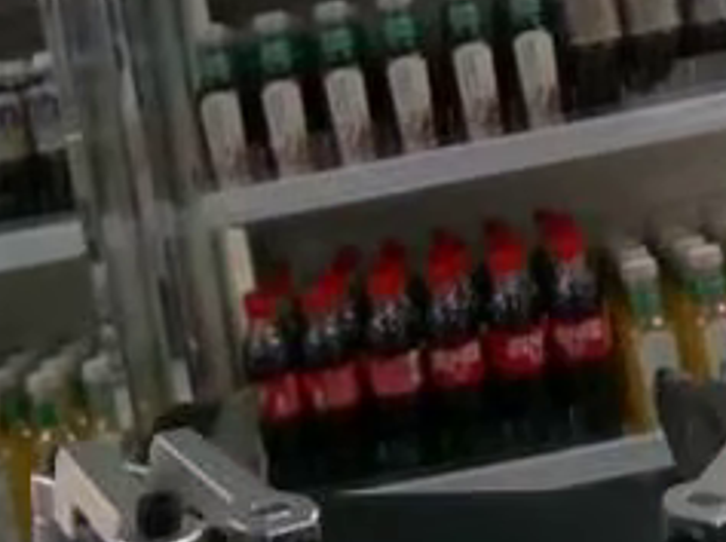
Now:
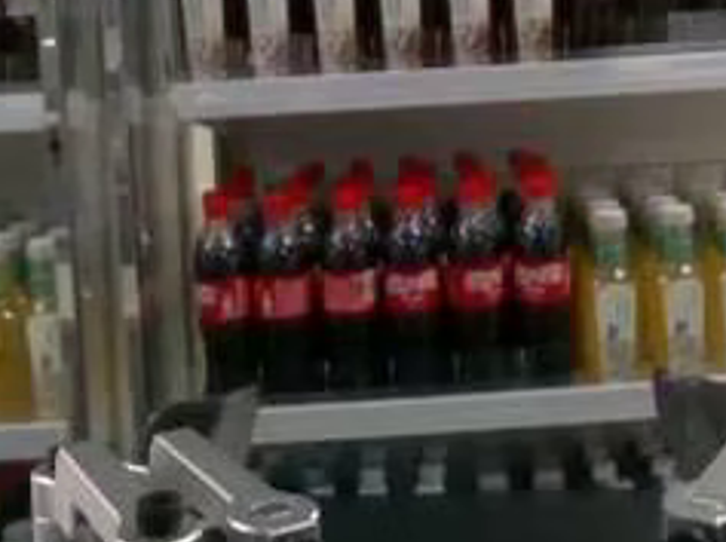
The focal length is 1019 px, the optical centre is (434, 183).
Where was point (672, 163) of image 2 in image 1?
[696, 202]
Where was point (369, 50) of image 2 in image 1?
[385, 137]
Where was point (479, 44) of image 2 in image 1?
[491, 117]
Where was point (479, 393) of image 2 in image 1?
[536, 457]
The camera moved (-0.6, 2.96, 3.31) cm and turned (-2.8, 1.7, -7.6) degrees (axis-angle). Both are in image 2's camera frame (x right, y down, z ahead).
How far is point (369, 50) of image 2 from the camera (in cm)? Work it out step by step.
Match in image 1: (385, 137)
Lens distortion: small
Corrected for the turn = (385, 137) rotated by (2.8, -1.7, 7.6) degrees = (364, 79)
Parallax in y = 79 - 50 = 29 px
Pixels from centre = 79 - 183 = -104 px
Depth = (focal length · move down - pixels from centre · move ahead) / parallax = (1019 · 2.96 - (-104) · 3.31) / 29 = (3016.24 - (-344.24)) / 29 = 3360.48 / 29 = 115.9 cm
